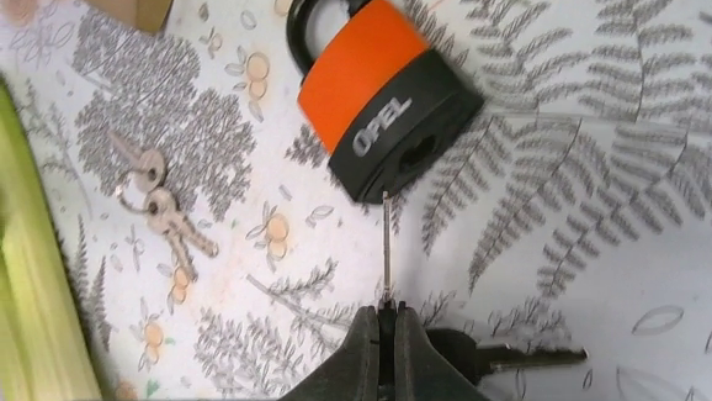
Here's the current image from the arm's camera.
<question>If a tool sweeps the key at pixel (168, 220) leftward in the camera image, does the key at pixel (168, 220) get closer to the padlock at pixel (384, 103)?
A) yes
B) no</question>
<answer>B</answer>
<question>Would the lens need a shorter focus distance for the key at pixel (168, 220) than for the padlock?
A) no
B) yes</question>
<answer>A</answer>
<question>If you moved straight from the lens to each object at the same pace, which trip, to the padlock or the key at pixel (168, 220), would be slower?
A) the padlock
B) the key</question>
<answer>B</answer>
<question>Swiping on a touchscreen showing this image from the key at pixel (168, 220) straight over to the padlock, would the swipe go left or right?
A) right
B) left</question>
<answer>A</answer>
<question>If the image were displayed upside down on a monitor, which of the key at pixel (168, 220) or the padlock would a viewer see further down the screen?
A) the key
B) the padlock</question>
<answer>B</answer>
